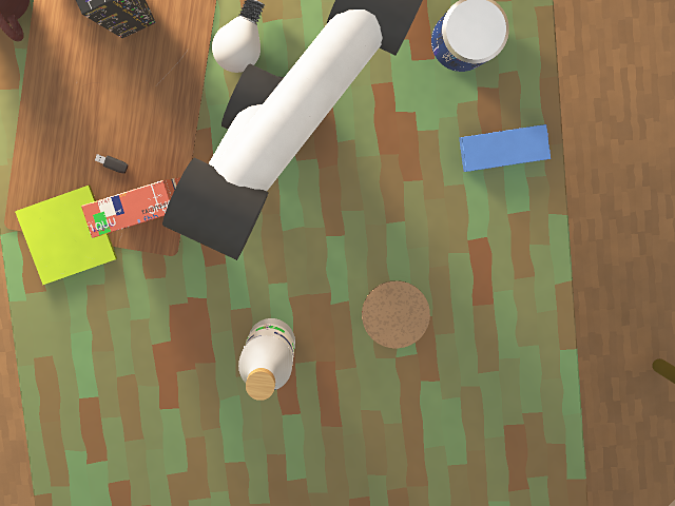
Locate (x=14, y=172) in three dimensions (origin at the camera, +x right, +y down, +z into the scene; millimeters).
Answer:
(-403, -101, 1163)

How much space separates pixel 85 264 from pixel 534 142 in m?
0.570

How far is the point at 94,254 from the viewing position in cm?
116.6

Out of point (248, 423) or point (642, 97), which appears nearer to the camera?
point (248, 423)

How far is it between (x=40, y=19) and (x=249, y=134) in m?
0.412

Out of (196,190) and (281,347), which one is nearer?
(196,190)

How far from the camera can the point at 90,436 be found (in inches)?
47.29

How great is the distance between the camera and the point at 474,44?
3.451 ft

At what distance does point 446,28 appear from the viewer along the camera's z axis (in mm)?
1049

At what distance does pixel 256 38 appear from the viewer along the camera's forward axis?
1.115 meters

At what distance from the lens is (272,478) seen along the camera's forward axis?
1211 millimetres

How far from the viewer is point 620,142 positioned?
183.8cm

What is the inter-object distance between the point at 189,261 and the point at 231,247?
315 millimetres

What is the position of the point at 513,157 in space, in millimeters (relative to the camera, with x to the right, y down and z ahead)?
(212, -116, 1154)

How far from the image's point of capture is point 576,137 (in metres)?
1.835

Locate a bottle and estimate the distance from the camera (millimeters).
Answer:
(267,357), 1019 millimeters

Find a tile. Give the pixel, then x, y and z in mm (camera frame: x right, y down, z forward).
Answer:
[63,236], at (-340, -20, 1163)

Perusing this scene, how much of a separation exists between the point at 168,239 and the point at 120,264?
0.223 feet

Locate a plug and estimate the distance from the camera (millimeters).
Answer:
[112, 163], 1153 millimeters
